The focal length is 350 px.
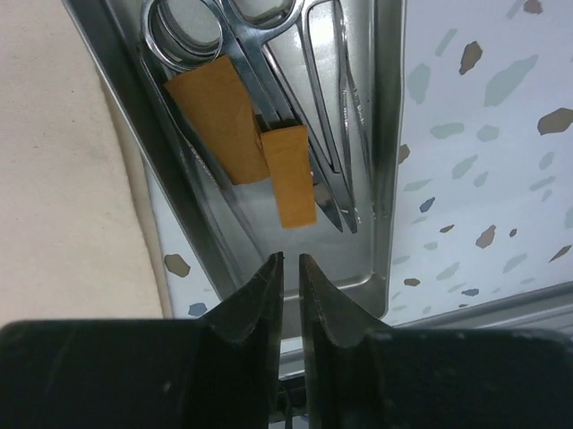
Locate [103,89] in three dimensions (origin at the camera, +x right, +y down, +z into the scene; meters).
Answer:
(-0.067, -0.046, 0.123)

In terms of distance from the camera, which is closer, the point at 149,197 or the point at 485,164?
the point at 149,197

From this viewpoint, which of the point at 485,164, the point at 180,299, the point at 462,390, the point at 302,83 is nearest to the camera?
the point at 462,390

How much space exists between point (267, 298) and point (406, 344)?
0.067 meters

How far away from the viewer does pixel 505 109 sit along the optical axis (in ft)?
0.520

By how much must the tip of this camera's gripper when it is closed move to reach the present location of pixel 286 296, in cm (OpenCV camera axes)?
(-0.3, 3.2, 8.1)

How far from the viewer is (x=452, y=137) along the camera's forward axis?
165 millimetres

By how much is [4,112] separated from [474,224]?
9.19 inches

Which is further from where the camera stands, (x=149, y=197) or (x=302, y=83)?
(x=149, y=197)

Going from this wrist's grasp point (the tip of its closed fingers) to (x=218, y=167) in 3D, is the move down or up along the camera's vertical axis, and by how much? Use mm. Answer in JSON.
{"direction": "up", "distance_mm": 41}

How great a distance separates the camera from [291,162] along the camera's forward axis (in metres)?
0.151

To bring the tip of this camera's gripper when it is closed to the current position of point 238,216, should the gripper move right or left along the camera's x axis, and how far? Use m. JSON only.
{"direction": "left", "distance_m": 0.026}

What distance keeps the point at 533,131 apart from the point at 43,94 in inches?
8.26

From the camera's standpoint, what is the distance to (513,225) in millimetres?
218

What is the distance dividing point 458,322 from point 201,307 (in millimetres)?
213

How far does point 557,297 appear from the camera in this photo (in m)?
0.302

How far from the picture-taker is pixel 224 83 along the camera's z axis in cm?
12.9

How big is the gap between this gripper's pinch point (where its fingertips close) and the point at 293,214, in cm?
3.1

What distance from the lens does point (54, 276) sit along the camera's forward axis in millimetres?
184

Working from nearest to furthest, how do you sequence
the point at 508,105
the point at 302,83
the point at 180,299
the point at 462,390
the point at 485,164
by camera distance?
the point at 462,390
the point at 302,83
the point at 508,105
the point at 485,164
the point at 180,299

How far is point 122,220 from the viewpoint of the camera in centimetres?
16.5

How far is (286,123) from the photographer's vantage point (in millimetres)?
144

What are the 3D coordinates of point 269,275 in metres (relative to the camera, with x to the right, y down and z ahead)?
(-0.008, 0.018, 0.115)

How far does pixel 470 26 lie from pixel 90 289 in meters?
0.221

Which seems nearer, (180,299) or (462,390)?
(462,390)

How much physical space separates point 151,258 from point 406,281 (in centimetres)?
16.4

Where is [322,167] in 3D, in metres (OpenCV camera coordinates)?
(0.013, -0.024, 0.163)
